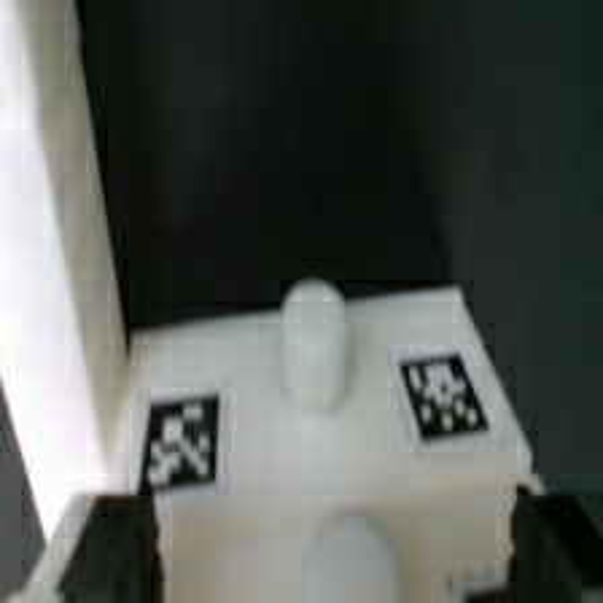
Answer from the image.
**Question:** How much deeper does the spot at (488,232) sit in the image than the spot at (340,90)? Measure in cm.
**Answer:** Around 2.2 cm.

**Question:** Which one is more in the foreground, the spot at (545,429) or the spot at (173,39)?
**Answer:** The spot at (173,39).

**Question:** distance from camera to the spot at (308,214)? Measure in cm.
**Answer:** Around 13.7 cm.

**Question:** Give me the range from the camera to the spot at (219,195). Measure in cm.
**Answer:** Around 13.1 cm.

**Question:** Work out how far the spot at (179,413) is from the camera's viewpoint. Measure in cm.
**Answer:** Around 12.6 cm.

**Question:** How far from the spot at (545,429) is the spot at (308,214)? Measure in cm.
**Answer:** Around 12.2 cm.

